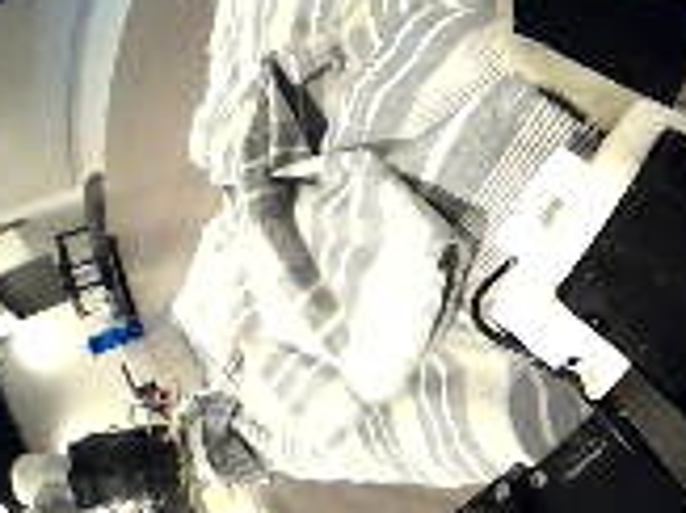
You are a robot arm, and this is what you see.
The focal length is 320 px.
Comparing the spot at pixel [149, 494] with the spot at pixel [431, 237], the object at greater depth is the spot at pixel [149, 494].
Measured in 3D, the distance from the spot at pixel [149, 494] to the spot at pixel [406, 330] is 38.7 centimetres.
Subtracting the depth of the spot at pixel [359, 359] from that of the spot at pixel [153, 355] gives 91.4 centimetres.
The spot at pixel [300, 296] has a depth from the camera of 20.2 centimetres.
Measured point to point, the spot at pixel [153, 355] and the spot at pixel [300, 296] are 118.3 centimetres apart.
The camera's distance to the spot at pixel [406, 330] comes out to 15.2 centimetres.
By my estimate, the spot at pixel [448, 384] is 14.9 centimetres from the camera.
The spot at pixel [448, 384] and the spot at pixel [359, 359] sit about 5.6 centimetres from each other.
